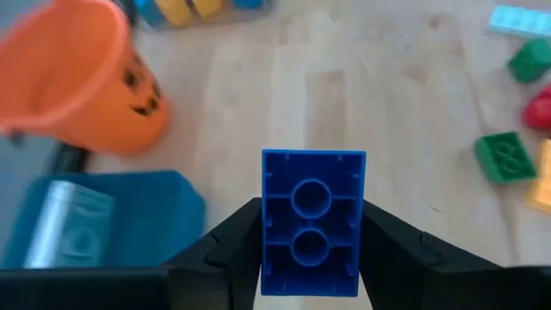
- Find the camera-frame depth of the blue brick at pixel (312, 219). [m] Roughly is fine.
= 0.09
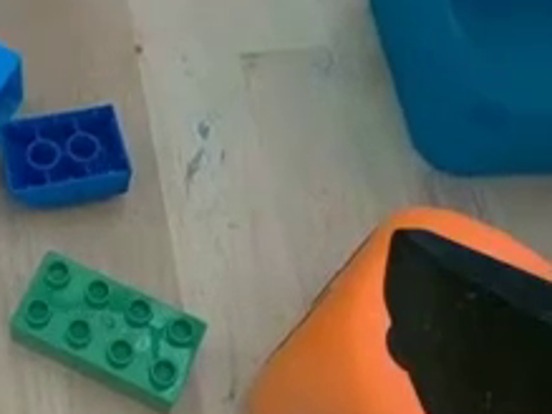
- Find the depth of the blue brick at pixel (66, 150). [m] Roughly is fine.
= 0.31
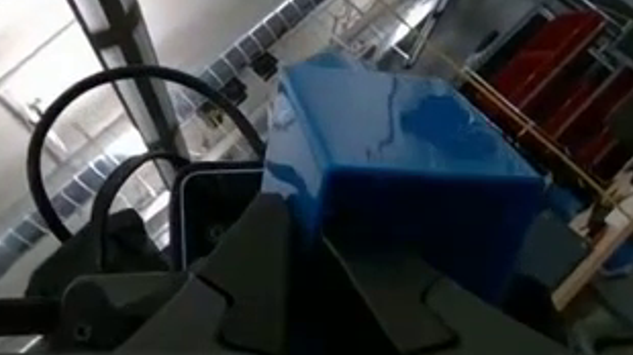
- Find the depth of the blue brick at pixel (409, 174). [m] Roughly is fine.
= 0.09
